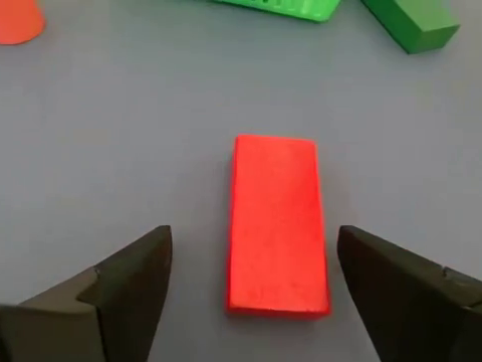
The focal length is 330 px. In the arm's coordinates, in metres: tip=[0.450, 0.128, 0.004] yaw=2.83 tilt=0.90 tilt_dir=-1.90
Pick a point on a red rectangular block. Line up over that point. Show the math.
Red rectangular block: at (275, 226)
Going straight down, the gripper lands at: (253, 238)
Error right in the picture ~ 0.006 m
Error up in the picture ~ 0.000 m
Picture right, in the arm's axes = (cos(yaw), sin(yaw)) = (cos(2.83), sin(2.83)) = (-0.952, 0.307)
Picture up, in the arm's axes = (-sin(yaw), cos(yaw)) = (-0.307, -0.952)
Move = error right * picture right + error up * picture up = 0.006 * (-0.952, 0.307) + 0.000 * (-0.307, -0.952) = (-0.006, 0.002) m
Target = tip + move = (0.450, 0.128) + (-0.006, 0.002) = (0.444, 0.130) m
Distance to move = sqrt((-0.006)**2 + 0.002**2) = 0.006 m
Lined up already (within 0.02 m)? 0.006 < 0.02, so yes
